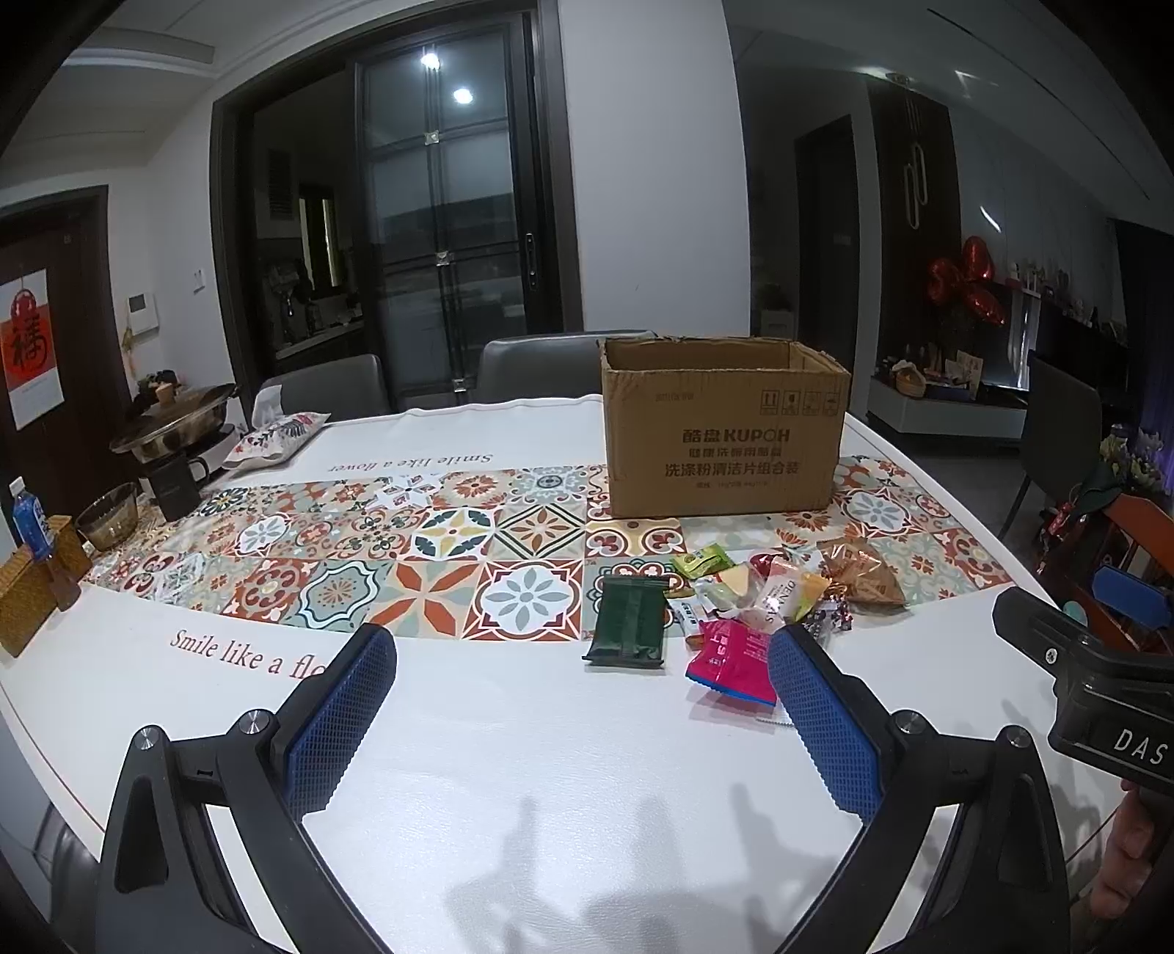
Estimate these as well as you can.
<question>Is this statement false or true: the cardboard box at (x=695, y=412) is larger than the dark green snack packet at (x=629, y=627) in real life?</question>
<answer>true</answer>
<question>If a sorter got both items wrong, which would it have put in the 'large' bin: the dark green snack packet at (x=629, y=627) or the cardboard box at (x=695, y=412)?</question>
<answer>the dark green snack packet</answer>
